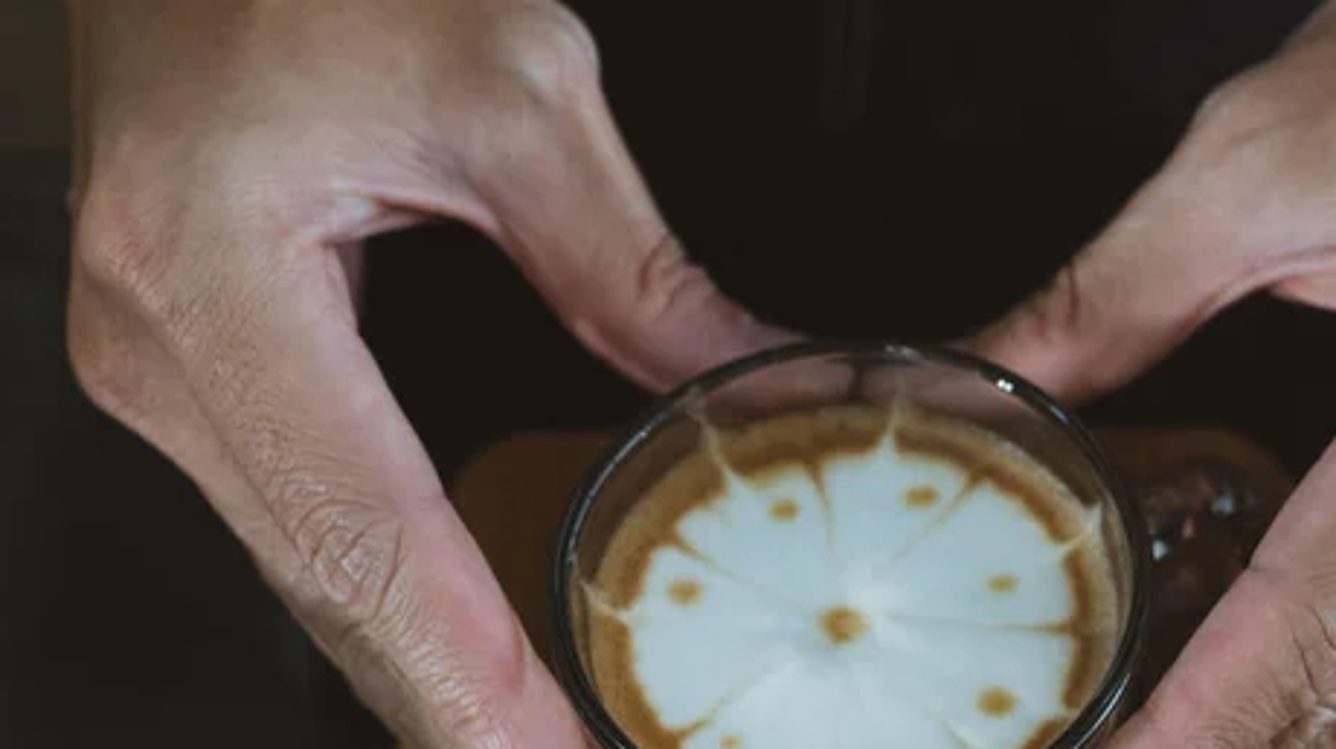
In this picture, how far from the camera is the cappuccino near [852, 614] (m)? Somewhere near 0.418 meters.
